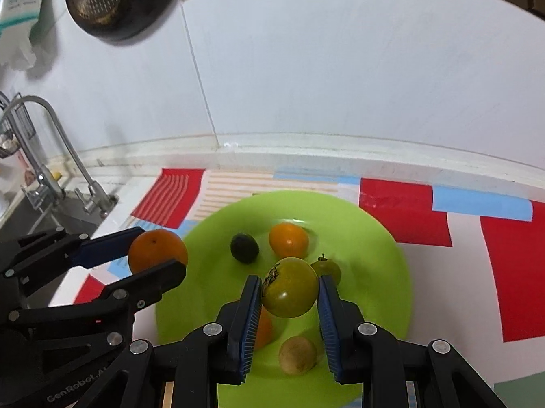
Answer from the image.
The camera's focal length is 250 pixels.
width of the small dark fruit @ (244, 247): 2.8 cm
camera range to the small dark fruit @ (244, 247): 21.9 cm
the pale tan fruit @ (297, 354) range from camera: 14.5 cm
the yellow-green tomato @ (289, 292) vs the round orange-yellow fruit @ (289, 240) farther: the round orange-yellow fruit
